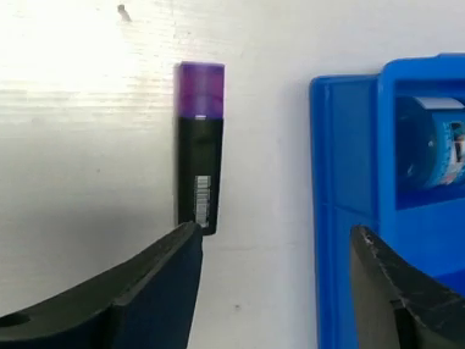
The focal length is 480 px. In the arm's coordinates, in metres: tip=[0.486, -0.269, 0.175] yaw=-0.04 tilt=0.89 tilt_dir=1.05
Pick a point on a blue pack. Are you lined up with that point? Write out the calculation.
Blue pack: pixel (449, 143)
Where the gripper would land if lowered straight down: (151, 179)
Offset right in the image: about 0.167 m
Offset up in the image: about 0.022 m
Image right, in the arm's axes = (cos(yaw), sin(yaw)) = (cos(-0.04), sin(-0.04)) = (0.999, -0.040)
Image up, in the arm's axes = (-sin(yaw), cos(yaw)) = (0.040, 0.999)
Move = offset right * image right + offset up * image up = 0.167 * (0.999, -0.040) + 0.022 * (0.040, 0.999) = (0.168, 0.015) m
Target = tip + move = (0.486, -0.269) + (0.168, 0.015) = (0.654, -0.254) m
Distance to move = sqrt(0.168^2 + 0.015^2) = 0.169 m
Lined up (within 0.02 m)? 0.169 >= 0.02, so no
